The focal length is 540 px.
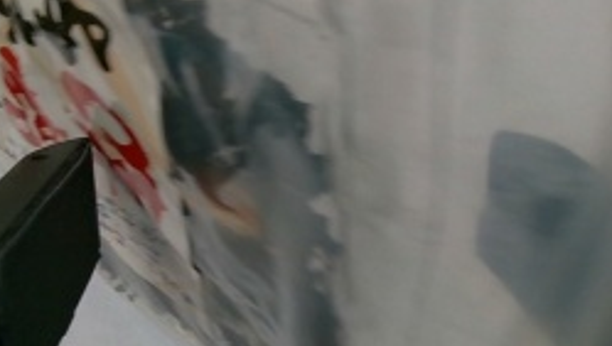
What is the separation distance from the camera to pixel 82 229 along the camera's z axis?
8.1 centimetres

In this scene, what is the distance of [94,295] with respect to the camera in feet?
0.562

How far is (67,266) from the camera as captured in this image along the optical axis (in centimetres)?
7.6

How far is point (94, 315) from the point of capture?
16.6 centimetres

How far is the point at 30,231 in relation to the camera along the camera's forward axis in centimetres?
6.5
